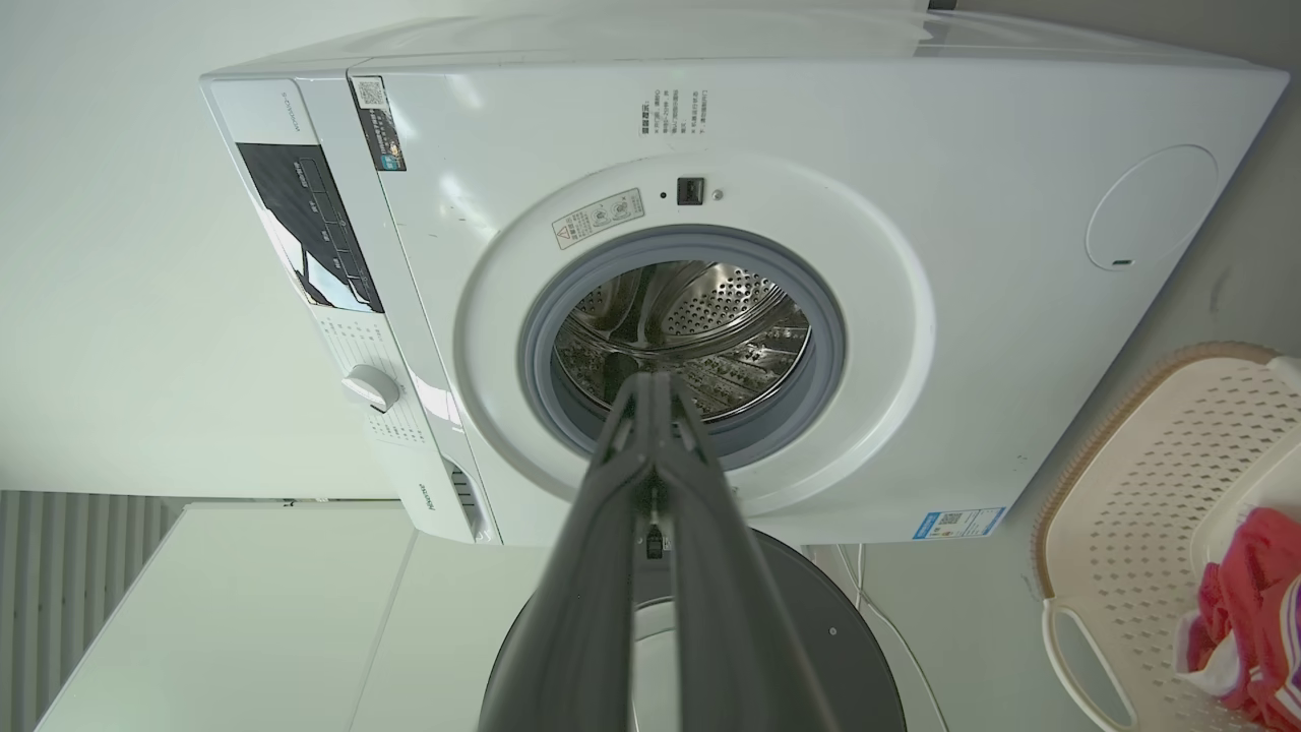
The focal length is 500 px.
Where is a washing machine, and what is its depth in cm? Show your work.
Pixel: (847, 211)
Opposite edges: (288, 278), (1169, 274)
Size in the image = √((1169 - 288)² + (278 - 274)²) = 881 px
Actual size ≈ 80.9 cm
Depth = focal length · actual size / size in the image = 500 · 80.9 / 881 = 45.9 cm
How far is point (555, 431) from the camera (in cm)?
59.8
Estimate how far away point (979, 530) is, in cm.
71.2
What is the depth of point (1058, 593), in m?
0.455
